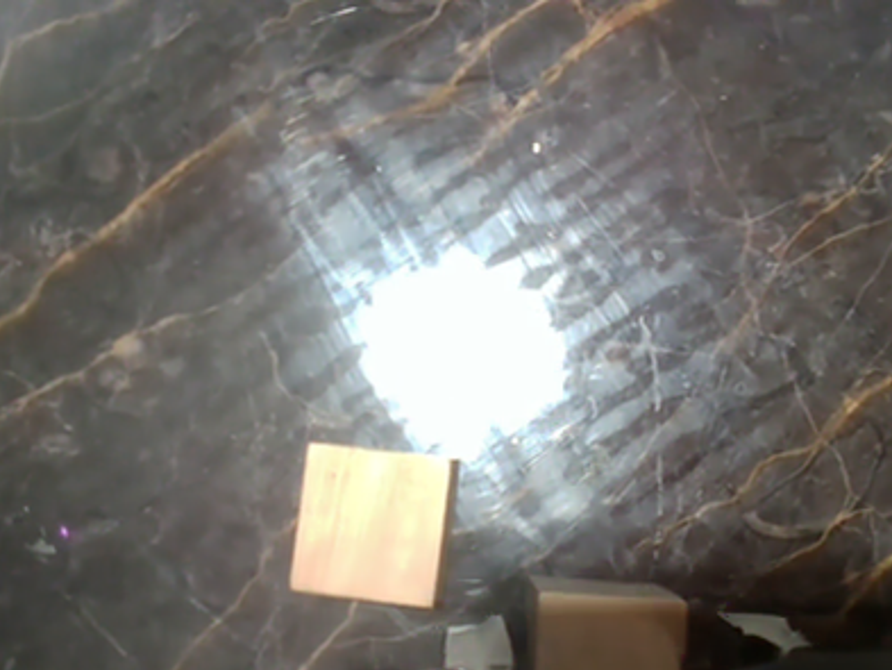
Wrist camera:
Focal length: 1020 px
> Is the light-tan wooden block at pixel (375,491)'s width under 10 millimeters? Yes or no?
No
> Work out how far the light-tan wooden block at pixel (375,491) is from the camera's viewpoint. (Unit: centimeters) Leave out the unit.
20.4
